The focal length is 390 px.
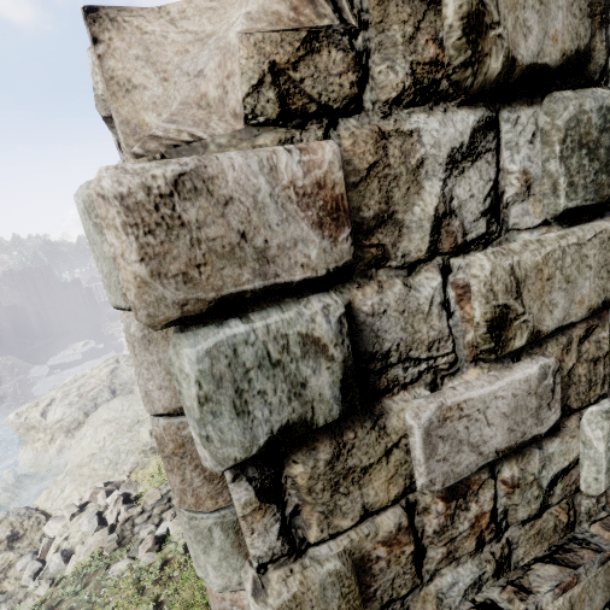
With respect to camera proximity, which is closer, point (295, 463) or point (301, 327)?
point (301, 327)

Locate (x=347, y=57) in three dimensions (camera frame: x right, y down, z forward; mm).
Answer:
(171, -952, 1573)

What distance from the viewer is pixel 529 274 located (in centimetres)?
199

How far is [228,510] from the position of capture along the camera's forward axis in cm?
226

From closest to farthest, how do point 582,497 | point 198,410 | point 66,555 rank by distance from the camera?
point 198,410 → point 582,497 → point 66,555

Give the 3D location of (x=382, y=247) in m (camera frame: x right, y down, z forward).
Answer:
(0.35, -0.25, 1.73)

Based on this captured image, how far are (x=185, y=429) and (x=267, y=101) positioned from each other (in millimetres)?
1653

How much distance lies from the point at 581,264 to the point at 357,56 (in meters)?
1.64

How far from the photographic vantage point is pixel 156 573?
21.6 feet

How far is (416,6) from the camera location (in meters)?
1.65

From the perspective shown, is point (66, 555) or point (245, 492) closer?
point (245, 492)

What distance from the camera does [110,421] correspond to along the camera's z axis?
15.0m

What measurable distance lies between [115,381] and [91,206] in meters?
20.7

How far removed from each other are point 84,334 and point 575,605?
83.7 meters

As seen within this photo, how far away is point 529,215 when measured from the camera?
2013 mm

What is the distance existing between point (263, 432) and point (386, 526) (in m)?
0.97

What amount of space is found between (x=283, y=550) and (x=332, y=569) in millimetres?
282

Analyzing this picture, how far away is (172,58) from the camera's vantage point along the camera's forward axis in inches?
66.3

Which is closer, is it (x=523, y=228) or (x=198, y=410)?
(x=198, y=410)

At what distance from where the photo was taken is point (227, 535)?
2270 millimetres

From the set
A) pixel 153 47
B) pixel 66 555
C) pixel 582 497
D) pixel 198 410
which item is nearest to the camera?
pixel 198 410

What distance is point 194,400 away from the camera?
4.62ft

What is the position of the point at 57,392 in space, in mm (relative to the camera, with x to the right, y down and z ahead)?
(-11974, 4321, 19038)
